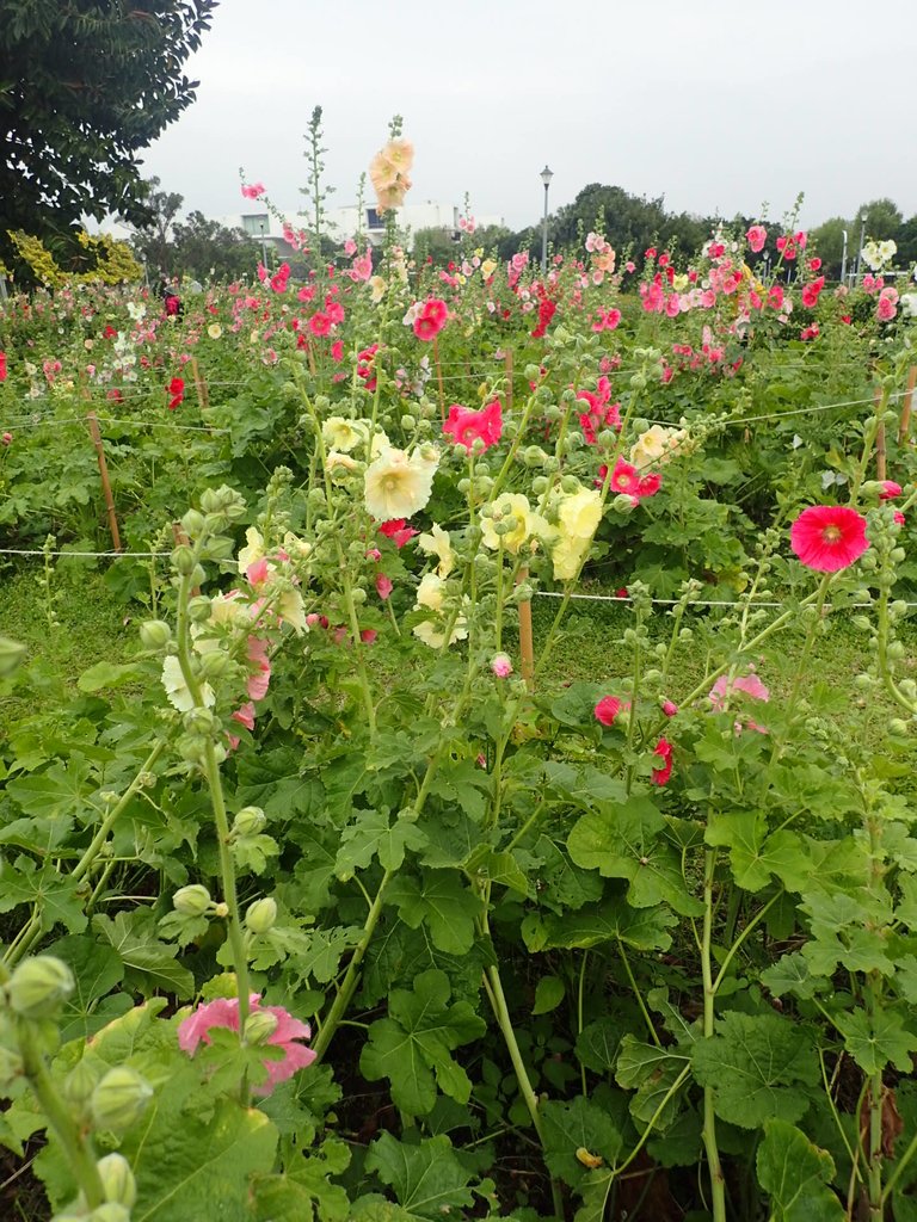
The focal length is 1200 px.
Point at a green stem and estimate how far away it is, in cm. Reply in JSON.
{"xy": [351, 975], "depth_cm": 126.6}
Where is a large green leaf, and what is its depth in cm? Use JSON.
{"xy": [422, 1044], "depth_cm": 124.9}
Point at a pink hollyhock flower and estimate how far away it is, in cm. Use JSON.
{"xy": [275, 1037], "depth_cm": 103.2}
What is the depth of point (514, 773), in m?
1.322
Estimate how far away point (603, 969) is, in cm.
144.3
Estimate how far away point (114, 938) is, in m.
1.293
